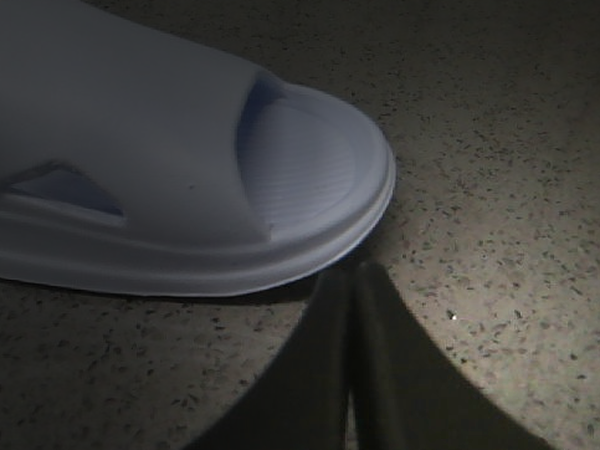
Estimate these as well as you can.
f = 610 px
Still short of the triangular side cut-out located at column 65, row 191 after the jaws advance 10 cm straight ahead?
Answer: No
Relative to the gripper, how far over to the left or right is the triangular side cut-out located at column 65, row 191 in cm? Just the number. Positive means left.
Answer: +8.0
